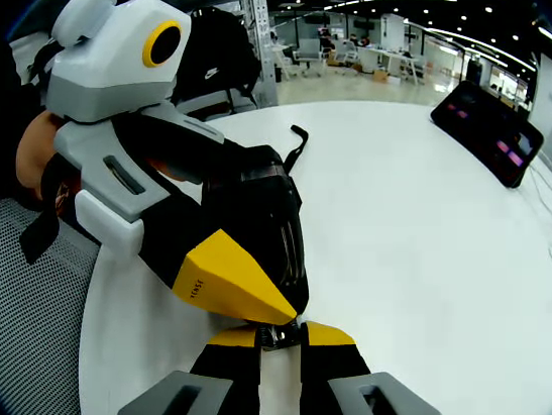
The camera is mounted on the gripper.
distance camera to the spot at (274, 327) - 110 mm.
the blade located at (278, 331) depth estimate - 109 mm.
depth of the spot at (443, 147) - 257 mm.
